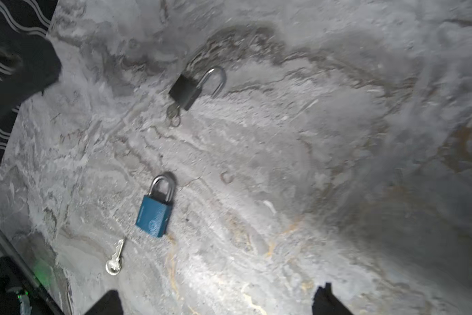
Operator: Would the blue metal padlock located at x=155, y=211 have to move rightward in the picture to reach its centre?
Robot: Yes
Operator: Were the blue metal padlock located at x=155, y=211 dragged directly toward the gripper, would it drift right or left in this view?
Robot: Right
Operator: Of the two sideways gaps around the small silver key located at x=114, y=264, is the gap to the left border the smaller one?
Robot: Yes
